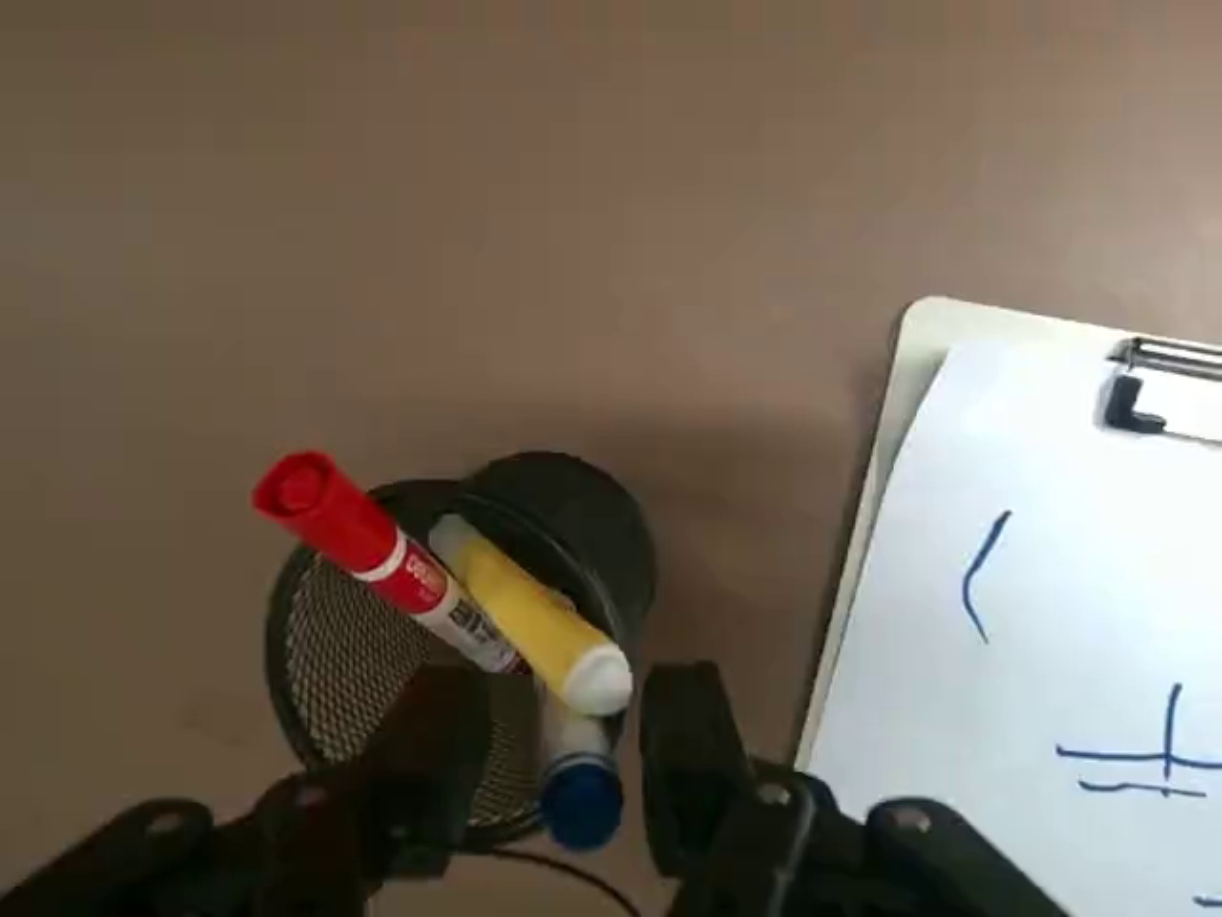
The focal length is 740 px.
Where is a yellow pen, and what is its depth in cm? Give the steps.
Location: (526, 621)
Edges: (513, 647), (565, 596)
Apparent size = sqrt((565 - 513)^2 + (647 - 596)^2) = 73 px
Real size ≈ 1.6 cm
Distance = focal length * real size / apparent size = 740 * 1.6 / 73 = 16.2 cm
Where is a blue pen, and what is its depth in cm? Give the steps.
Location: (579, 793)
Edges: (579, 716), (583, 851)
Apparent size = sqrt((583 - 579)^2 + (851 - 716)^2) = 135 px
Real size ≈ 2.4 cm
Distance = focal length * real size / apparent size = 740 * 2.4 / 135 = 13.2 cm
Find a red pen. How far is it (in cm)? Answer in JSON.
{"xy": [365, 543], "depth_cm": 15.5}
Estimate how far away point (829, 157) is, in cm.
23.5
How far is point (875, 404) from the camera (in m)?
0.24
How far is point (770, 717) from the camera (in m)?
0.26
